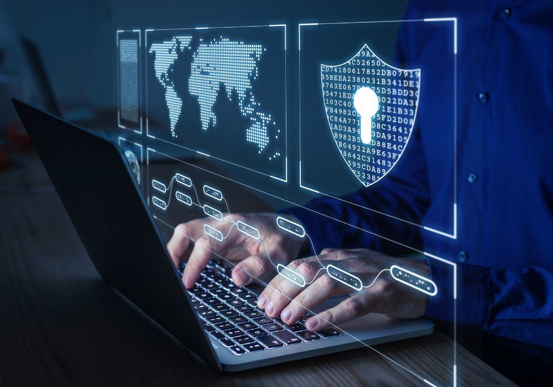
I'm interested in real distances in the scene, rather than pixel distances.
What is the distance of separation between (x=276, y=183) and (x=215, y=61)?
22cm

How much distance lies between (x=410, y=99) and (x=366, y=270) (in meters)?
0.20

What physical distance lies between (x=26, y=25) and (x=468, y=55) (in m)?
3.54

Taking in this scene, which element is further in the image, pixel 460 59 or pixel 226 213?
pixel 226 213

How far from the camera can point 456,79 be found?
53 centimetres

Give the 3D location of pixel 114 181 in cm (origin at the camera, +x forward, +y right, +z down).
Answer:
(66, -17, -1)

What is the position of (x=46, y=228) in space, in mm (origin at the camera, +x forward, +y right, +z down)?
(1303, -468, 70)

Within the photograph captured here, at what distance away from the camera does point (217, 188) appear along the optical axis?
922mm

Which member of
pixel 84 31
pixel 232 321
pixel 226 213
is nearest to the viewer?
pixel 232 321

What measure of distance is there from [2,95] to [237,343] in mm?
2995

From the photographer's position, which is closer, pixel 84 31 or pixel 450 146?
pixel 450 146

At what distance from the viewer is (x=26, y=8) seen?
3629 millimetres

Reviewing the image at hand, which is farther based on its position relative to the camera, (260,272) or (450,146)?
(260,272)

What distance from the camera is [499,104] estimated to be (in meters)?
0.75

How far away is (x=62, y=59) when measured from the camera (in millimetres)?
3572

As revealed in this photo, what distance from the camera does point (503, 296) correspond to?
71 centimetres

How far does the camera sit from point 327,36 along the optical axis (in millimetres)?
679

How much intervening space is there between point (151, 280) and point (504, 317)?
396 mm

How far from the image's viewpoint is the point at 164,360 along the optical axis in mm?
703

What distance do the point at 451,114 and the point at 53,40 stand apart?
3.45m

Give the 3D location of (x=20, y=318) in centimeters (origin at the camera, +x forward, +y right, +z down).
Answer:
(83, -33, 16)

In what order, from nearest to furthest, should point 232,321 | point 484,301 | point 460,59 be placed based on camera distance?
point 460,59 < point 484,301 < point 232,321

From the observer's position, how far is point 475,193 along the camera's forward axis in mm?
675
